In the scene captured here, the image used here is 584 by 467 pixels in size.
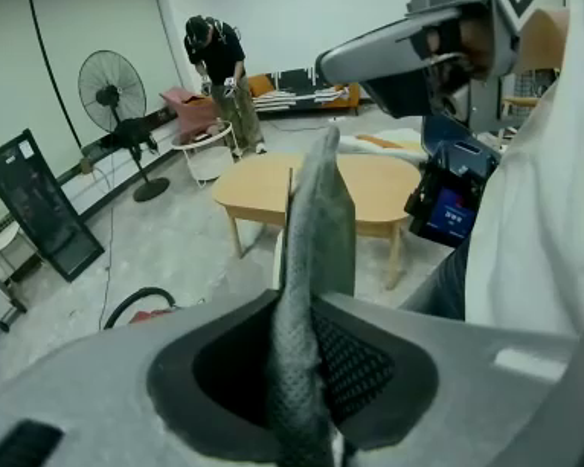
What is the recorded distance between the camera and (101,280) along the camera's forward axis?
4.598 ft

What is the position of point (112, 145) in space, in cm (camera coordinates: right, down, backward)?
(-226.4, -98.3, -225.2)

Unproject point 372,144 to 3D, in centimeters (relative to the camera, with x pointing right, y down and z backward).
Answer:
(54.1, -56.9, -138.0)

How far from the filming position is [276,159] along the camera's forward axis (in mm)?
1294

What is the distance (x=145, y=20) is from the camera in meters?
1.929

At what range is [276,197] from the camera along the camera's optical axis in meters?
1.031

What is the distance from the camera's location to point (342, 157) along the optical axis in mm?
1164

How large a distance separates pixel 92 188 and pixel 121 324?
1.735m

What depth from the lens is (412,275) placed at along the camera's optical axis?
1.134 meters

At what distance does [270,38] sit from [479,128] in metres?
4.133

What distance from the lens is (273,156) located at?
1.326m

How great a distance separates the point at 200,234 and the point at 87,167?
67.85 inches

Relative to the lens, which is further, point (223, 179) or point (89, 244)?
point (89, 244)

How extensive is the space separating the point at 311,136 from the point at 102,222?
2528mm

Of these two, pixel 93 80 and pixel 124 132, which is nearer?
pixel 93 80

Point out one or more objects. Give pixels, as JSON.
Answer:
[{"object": "grey mesh dust bag", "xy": [313, 249]}]

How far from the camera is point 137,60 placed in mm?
2105
